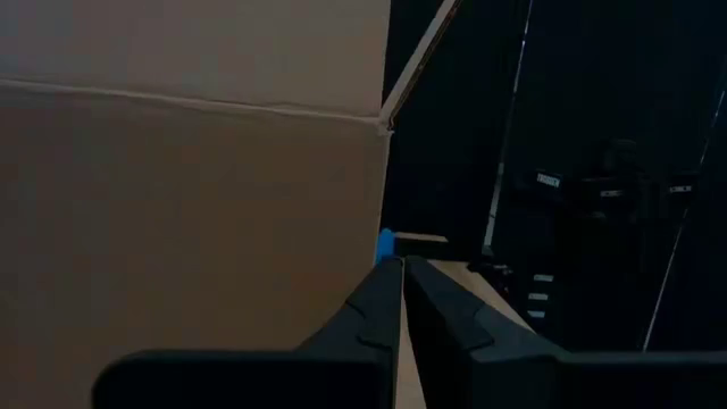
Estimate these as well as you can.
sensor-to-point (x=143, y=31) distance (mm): 184
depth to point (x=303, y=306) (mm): 212
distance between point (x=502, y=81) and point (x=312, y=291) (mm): 1019
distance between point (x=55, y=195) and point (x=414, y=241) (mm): 767
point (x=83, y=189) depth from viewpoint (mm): 193
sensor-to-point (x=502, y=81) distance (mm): 1045
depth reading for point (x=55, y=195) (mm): 193
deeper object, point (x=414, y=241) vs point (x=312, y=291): point (x=414, y=241)
